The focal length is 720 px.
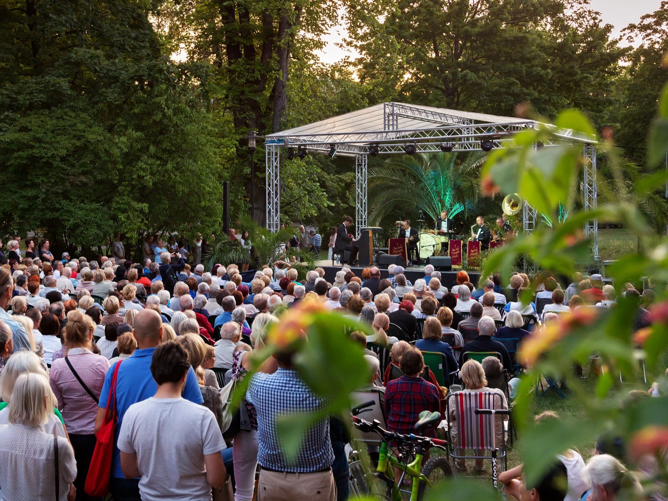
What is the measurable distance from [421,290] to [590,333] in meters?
9.52

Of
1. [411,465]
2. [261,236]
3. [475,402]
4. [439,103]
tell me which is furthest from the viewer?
[439,103]

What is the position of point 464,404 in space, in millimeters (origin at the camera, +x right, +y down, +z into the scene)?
(973, 1148, 5397)

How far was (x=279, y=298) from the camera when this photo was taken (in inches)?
310

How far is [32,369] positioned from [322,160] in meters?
30.6

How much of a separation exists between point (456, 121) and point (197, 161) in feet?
24.4

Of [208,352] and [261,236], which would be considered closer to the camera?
[208,352]

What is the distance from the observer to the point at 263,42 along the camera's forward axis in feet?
82.3

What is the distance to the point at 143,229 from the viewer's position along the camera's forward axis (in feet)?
64.9

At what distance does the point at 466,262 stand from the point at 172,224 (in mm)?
8592

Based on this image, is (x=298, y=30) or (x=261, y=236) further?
(x=298, y=30)

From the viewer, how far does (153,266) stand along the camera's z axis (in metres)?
12.4

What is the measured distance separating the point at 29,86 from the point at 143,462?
17583mm

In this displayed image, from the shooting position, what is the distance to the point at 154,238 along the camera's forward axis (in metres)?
20.0

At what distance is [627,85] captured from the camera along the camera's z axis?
3722cm

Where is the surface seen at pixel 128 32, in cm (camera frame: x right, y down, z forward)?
(-623, -660, 2166)

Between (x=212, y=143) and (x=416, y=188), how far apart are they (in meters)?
10.3

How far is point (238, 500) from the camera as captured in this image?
14.3 ft

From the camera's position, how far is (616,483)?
2.88 meters

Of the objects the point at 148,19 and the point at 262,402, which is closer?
the point at 262,402

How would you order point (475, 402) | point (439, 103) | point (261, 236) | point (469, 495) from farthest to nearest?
1. point (439, 103)
2. point (261, 236)
3. point (475, 402)
4. point (469, 495)

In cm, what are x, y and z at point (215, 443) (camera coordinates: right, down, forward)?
(-57, 93, 347)

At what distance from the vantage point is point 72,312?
510 centimetres
